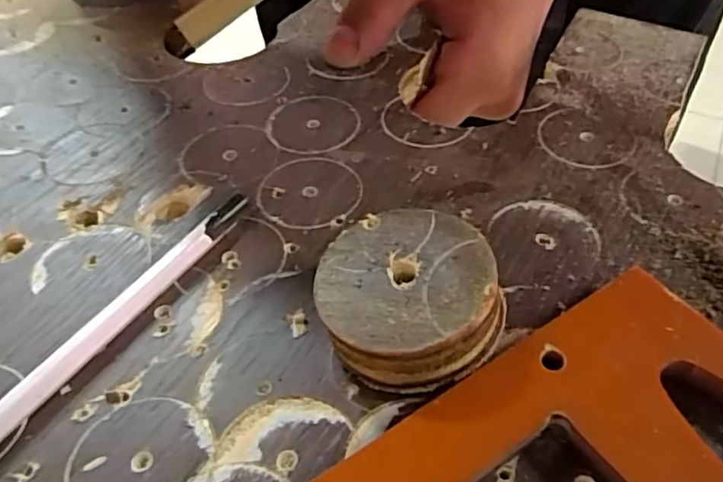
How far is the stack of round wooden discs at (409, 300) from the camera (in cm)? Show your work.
Edge pixels: (312, 298), (506, 298)
True size ~ 5.0 cm
Size in pixels = 506 - 312 = 194 px
Focal length ~ 600 px
Distance from the camera = focal length * true size / size in pixels = 600 * 5.0 / 194 = 15.5 cm
